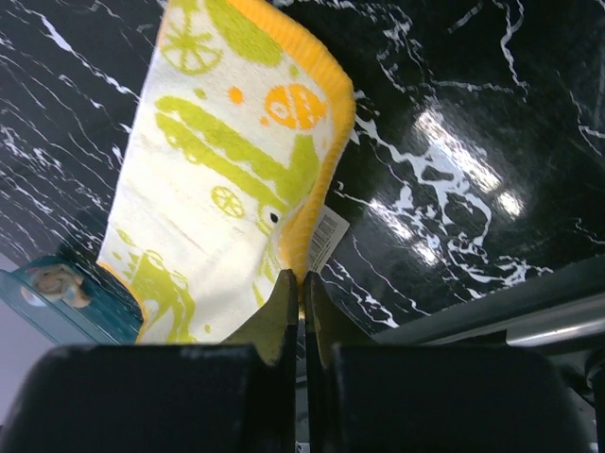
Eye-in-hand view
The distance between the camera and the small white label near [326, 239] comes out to 29 centimetres.
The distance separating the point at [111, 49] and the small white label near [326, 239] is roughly 21 centimetres.
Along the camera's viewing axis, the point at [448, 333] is 29 centimetres out.
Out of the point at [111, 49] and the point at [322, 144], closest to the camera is the point at [322, 144].
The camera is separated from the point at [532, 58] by 15 centimetres.
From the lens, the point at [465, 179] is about 20 centimetres away.
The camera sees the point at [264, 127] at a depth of 24 centimetres.
